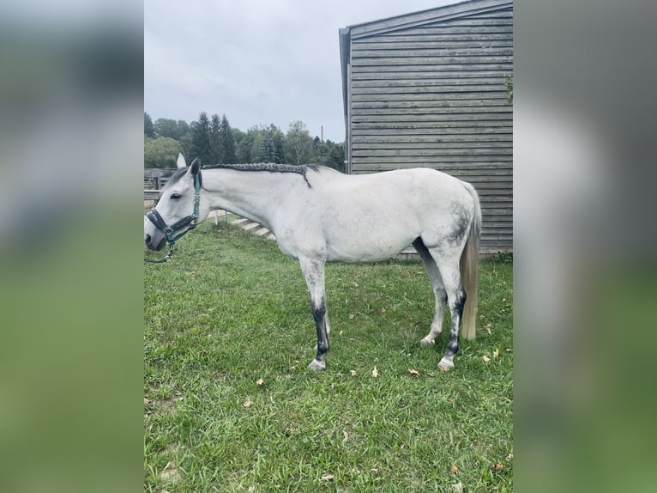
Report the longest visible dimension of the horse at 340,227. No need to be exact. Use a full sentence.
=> Measured along its longest side, the horse at 340,227 is about 2.6 m.
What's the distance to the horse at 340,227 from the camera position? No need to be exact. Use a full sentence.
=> The distance between the camera and the horse at 340,227 comes out to 3.2 m.
